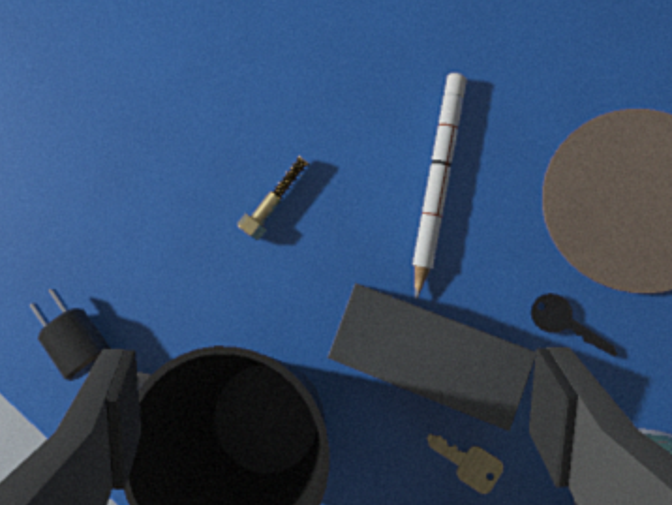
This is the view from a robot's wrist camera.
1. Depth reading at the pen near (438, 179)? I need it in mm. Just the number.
423
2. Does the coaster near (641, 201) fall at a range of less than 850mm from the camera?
yes
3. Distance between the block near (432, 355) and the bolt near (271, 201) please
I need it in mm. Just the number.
113
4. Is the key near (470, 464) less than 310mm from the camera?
no
